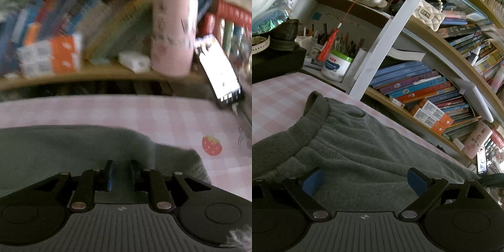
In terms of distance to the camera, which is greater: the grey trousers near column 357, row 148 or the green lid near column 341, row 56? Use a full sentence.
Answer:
Comparing how far the grey trousers near column 357, row 148 and the green lid near column 341, row 56 are from the camera, the farther is the green lid.
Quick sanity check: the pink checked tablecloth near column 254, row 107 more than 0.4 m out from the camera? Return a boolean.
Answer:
false
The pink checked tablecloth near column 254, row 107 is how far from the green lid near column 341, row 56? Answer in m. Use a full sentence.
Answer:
Taking depth into account, the green lid near column 341, row 56 and the pink checked tablecloth near column 254, row 107 are 0.367 m apart.
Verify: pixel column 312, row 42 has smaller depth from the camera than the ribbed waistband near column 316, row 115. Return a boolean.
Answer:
false
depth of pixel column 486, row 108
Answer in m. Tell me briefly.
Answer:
The depth of pixel column 486, row 108 is 0.463 m.
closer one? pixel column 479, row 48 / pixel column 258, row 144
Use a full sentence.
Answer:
Between pixel column 258, row 144 and pixel column 479, row 48, the nearer to the camera turns out to be pixel column 258, row 144.
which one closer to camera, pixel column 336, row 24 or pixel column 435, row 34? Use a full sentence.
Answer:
In the depth comparison of pixel column 336, row 24 and pixel column 435, row 34, the closer one is pixel column 435, row 34.
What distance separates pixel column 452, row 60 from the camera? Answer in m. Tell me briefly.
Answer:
The depth of pixel column 452, row 60 is 0.510 m.
